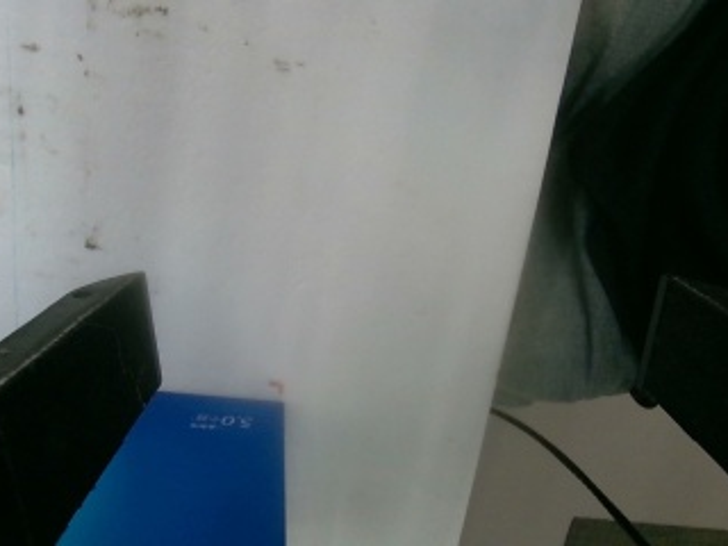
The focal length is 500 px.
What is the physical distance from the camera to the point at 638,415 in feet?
3.747

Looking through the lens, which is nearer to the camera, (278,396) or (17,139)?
(17,139)

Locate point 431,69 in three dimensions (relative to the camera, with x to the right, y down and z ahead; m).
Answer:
(0.037, -0.113, 0.276)

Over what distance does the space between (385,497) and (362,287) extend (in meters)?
0.152

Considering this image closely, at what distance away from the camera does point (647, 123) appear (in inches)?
14.57

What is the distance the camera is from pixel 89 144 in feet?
0.843

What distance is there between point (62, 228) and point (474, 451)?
294 mm

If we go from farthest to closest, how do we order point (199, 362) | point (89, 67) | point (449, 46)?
1. point (199, 362)
2. point (449, 46)
3. point (89, 67)

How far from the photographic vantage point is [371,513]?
1.124 ft

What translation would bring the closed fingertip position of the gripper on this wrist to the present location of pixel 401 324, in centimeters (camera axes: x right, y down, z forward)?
(1.7, 2.5, 19.7)

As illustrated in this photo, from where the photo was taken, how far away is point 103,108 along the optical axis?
0.833ft

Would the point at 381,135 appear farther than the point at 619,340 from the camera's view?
No

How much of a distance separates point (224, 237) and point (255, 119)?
68 mm

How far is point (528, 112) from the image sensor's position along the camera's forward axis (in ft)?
0.955

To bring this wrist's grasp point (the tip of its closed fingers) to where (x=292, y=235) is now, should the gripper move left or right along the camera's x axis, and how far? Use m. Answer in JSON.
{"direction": "left", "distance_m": 0.048}

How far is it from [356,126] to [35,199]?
17.9 cm

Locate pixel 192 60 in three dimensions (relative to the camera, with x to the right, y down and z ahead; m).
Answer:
(-0.090, -0.112, 0.255)

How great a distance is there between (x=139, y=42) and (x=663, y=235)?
14.53 inches

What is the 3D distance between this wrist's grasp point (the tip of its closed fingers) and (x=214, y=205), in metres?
0.190

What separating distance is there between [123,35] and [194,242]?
11.2cm

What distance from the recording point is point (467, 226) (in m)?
0.302

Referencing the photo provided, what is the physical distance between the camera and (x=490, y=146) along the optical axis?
292 mm

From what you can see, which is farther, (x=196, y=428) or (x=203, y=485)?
(x=196, y=428)

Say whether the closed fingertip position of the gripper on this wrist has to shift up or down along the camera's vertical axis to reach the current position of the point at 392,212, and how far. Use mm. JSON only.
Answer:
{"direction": "up", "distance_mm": 43}

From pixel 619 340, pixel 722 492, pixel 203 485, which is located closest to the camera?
pixel 203 485

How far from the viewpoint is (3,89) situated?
244mm

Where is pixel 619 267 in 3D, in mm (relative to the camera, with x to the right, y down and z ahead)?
(204, -4, 400)
